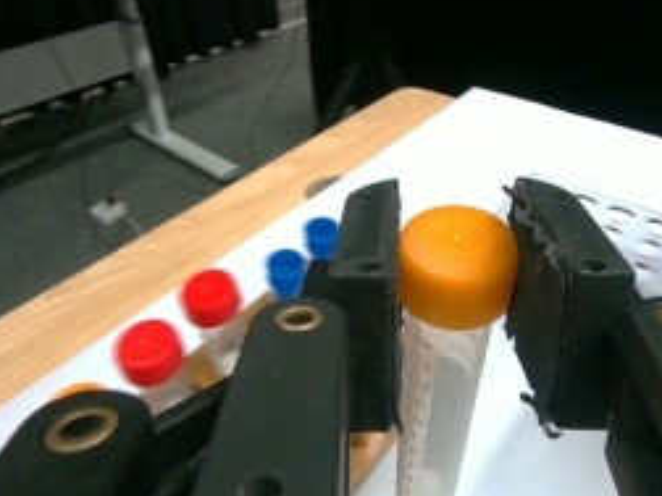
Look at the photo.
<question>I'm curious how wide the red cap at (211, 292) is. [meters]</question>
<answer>0.020 meters</answer>
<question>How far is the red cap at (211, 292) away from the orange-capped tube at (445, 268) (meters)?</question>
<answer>0.143 meters</answer>
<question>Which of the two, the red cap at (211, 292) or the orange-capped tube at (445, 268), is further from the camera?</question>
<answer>the red cap</answer>
